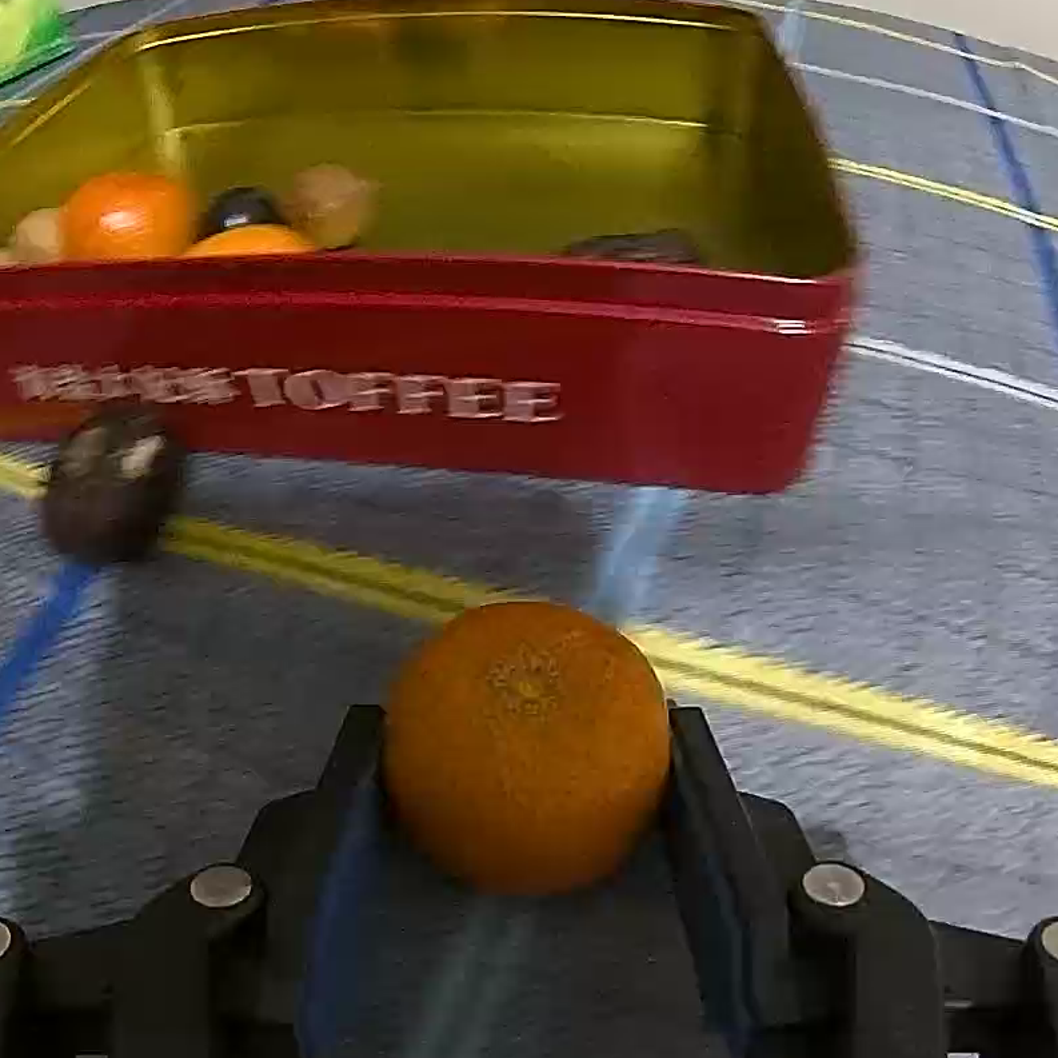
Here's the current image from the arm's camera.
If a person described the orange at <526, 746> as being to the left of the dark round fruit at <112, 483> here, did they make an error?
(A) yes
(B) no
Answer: (A) yes
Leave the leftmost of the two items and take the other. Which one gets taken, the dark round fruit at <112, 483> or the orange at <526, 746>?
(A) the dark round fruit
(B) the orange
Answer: (B) the orange
